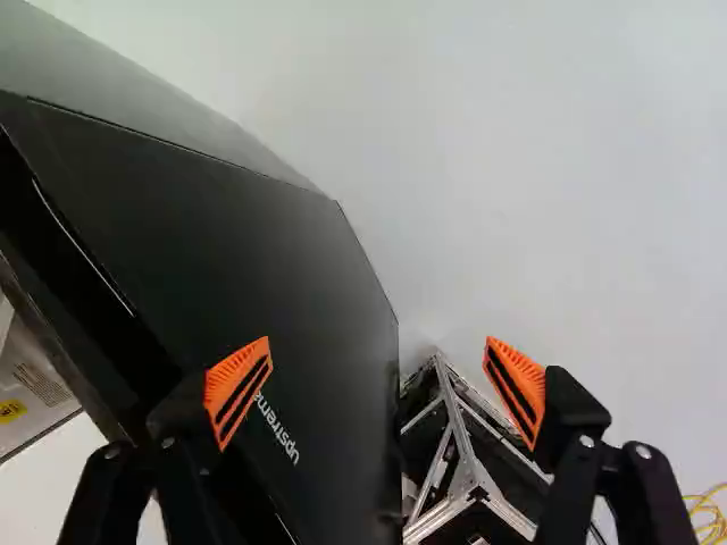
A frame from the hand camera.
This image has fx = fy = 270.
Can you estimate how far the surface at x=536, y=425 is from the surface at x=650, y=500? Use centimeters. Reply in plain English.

Between the surface at x=650, y=500 and the surface at x=536, y=425, the distance is 4 centimetres.

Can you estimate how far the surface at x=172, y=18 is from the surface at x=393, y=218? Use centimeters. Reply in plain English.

Between the surface at x=393, y=218 and the surface at x=172, y=18, the distance is 91 centimetres.

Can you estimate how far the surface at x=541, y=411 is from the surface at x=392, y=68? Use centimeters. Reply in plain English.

Between the surface at x=392, y=68 and the surface at x=541, y=411, the distance is 95 centimetres.

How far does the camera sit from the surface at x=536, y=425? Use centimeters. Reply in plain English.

The distance between the lens and the surface at x=536, y=425 is 12 centimetres.

